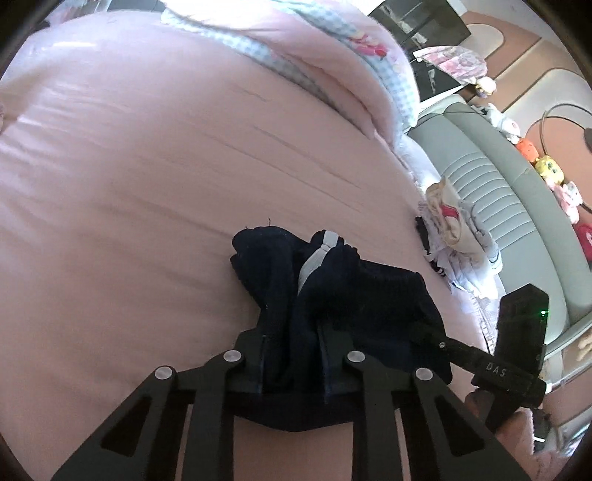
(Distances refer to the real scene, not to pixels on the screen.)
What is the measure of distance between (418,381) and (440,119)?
1557 millimetres

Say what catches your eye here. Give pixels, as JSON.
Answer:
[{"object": "pink bed sheet", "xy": [148, 167]}, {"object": "dark navy garment", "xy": [374, 296]}, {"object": "grey-green padded sofa", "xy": [500, 185]}]

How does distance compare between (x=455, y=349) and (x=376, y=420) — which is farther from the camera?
(x=455, y=349)

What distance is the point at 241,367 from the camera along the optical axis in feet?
0.25

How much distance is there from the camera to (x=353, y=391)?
0.07 m

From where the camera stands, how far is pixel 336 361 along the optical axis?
0.08m

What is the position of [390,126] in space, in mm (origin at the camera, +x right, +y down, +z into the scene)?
(308, -397, 600)

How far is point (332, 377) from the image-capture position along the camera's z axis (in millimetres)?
74

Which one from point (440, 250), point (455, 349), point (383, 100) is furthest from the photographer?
point (383, 100)

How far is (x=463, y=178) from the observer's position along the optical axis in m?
0.87

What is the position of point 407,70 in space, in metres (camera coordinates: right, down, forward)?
(0.344, -0.548, 0.463)

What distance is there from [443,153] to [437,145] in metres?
0.07

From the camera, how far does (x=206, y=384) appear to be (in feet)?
0.21

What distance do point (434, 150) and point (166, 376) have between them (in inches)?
55.91

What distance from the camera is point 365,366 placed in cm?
7.5

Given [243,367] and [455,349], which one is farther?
[455,349]

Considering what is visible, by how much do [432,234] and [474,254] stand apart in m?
0.09

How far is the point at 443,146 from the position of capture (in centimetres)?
98.8
